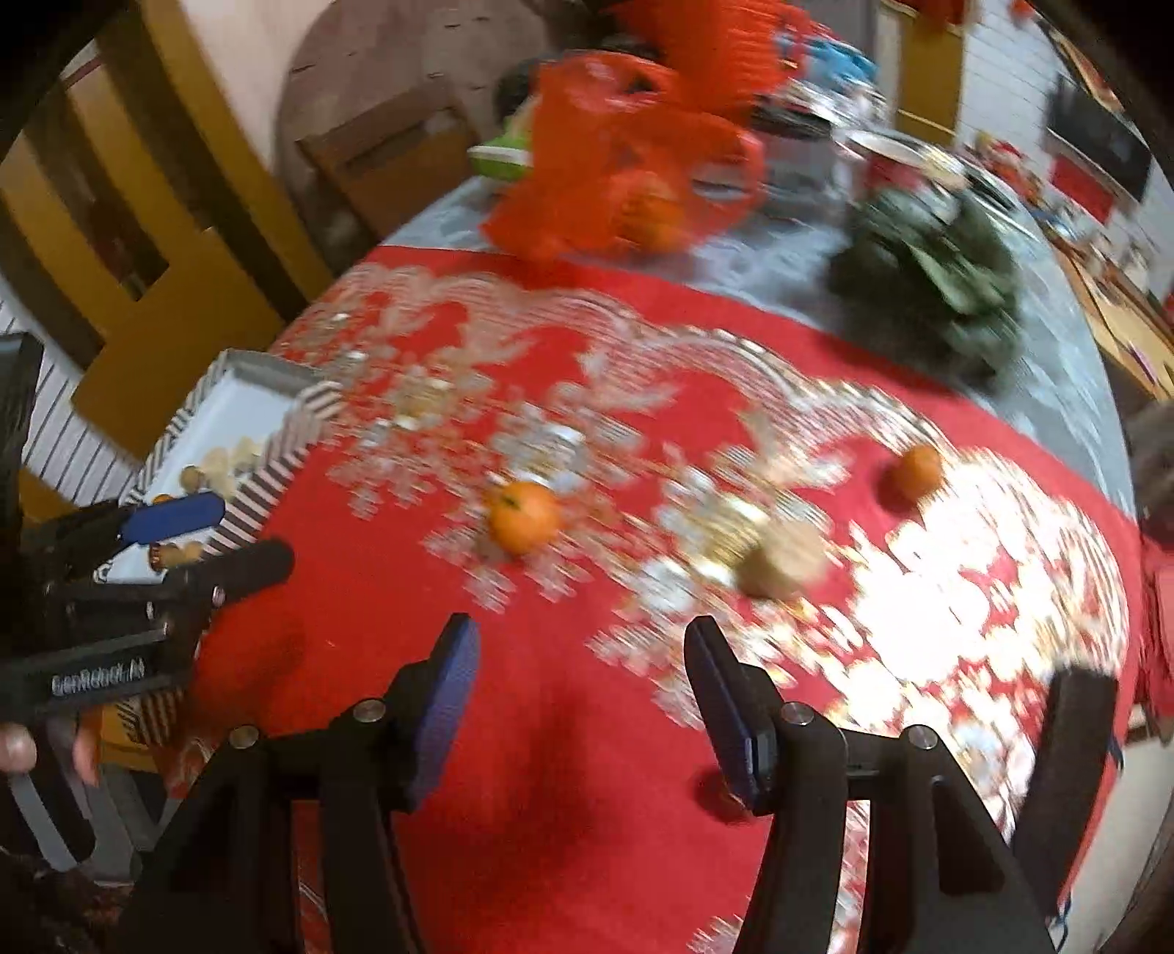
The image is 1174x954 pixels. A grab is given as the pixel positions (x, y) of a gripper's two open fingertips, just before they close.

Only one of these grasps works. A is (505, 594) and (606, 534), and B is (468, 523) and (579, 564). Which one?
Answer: B

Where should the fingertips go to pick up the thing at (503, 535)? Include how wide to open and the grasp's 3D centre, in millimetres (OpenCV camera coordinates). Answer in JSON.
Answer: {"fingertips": [[484, 558], [576, 495]], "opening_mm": 56, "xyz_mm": [-25, 11, 223]}

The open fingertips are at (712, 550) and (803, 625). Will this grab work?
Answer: No

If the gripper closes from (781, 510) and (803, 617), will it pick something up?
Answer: Yes

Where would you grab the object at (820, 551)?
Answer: [[738, 529], [830, 597]]

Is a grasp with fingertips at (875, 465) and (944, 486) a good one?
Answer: Yes

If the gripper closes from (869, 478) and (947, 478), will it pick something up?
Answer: Yes

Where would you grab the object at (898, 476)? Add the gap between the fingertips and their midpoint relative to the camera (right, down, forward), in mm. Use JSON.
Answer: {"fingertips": [[879, 450], [942, 514]], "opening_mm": 51, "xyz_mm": [179, -13, 194]}

